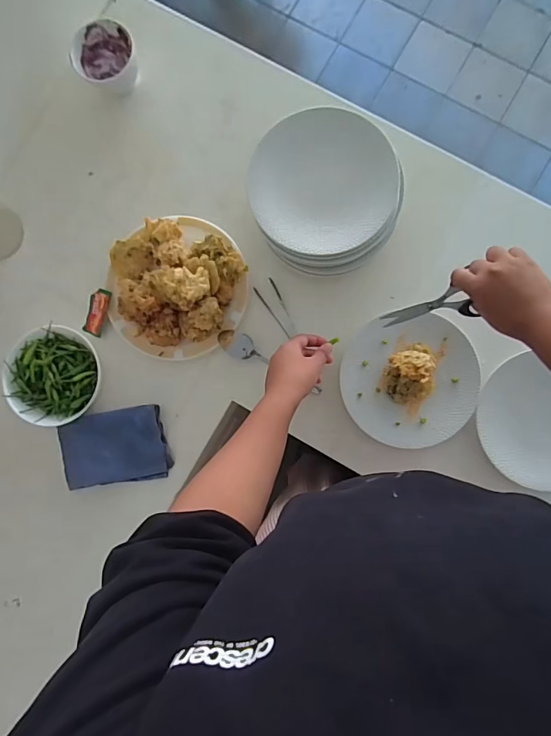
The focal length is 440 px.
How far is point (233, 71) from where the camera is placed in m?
0.80

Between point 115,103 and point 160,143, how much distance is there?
10.0 centimetres

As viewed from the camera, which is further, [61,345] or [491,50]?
[491,50]

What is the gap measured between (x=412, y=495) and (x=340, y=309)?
41.2cm

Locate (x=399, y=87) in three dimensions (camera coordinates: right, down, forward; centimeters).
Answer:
(45.2, -97.6, 161.0)

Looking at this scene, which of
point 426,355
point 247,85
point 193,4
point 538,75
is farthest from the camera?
point 193,4

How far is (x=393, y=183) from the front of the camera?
1.959 feet

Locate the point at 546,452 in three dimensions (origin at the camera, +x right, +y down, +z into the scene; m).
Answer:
(0.388, 0.122, 0.570)

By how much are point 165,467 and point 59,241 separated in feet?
1.37

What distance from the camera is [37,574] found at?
71.2cm

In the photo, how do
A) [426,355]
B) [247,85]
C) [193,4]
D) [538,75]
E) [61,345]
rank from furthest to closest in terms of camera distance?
[193,4], [538,75], [247,85], [61,345], [426,355]

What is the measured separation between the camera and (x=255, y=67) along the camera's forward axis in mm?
787

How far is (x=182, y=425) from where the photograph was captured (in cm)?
70.4

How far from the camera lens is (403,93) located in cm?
159.1

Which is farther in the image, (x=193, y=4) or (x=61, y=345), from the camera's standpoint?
(x=193, y=4)

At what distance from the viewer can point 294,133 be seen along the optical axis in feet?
1.96

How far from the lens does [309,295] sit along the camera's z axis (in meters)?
0.70

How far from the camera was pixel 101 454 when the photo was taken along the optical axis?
2.252ft

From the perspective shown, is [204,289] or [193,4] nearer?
[204,289]

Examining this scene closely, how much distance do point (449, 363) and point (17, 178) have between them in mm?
765

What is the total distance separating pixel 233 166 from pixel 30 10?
361 millimetres

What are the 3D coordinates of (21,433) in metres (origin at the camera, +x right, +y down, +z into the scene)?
(-0.408, 0.114, 0.761)

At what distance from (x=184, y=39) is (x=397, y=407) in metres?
0.71
